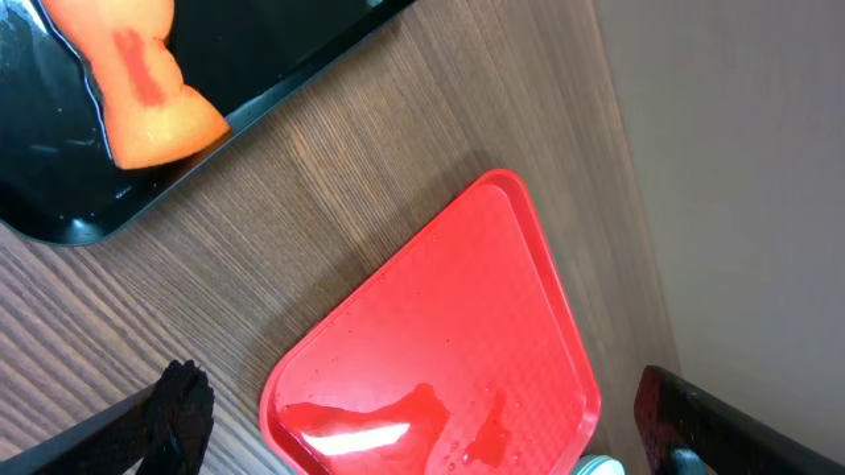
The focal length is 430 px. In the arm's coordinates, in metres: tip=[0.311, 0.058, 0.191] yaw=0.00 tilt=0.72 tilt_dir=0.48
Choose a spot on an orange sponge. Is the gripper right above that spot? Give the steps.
Orange sponge: pixel (139, 79)
Where the gripper would land: (209, 253)
Offset right in the picture ~ -0.033 m
Offset up in the picture ~ 0.090 m
Picture right, in the arm's axes = (cos(yaw), sin(yaw)) = (cos(0.00), sin(0.00)) = (1.000, 0.000)
Picture up, in the arm's axes = (-sin(yaw), cos(yaw)) = (0.000, 1.000)
Move = offset right * picture right + offset up * picture up = -0.033 * (1.000, 0.000) + 0.090 * (0.000, 1.000) = (-0.033, 0.090) m
New position = tip + move = (0.311, 0.058) + (-0.033, 0.090) = (0.278, 0.148) m
Length of the move = sqrt((-0.033)**2 + 0.090**2) = 0.096 m
Lined up (within 0.02 m)? 0.096 >= 0.02, so no
